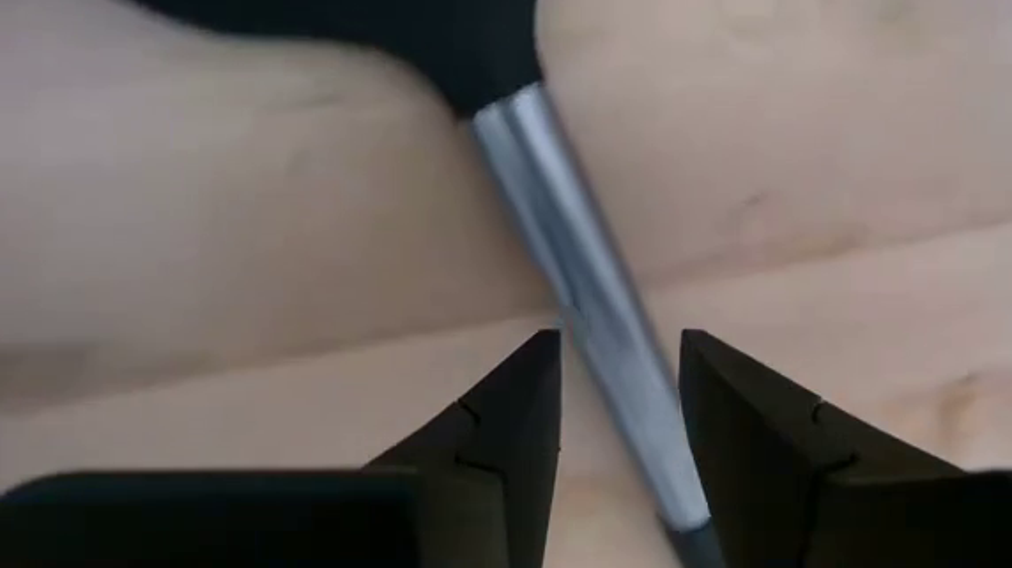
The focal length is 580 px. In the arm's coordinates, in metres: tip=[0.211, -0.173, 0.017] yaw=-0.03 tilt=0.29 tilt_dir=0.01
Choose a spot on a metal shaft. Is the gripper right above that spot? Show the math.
Metal shaft: pixel (575, 291)
Going straight down, the gripper lands at: (598, 327)
Error right in the picture ≈ -0.005 m
Error up in the picture ≈ 0.008 m
Picture right, in the arm's axes = (cos(yaw), sin(yaw)) = (cos(-0.03), sin(-0.03)) = (1.000, -0.030)
Picture up, in the arm's axes = (-sin(yaw), cos(yaw)) = (0.030, 1.000)
Move = error right · picture right + error up · picture up = -0.005 · (1.000, -0.030) + 0.008 · (0.030, 1.000) = (-0.005, 0.008) m
Target = tip + move = (0.211, -0.173) + (-0.005, 0.008) = (0.206, -0.165) m
Distance to move = √((-0.005)² + 0.008²) = 0.009 m
Lined up (within 0.02 m)? 0.009 < 0.02, so yes
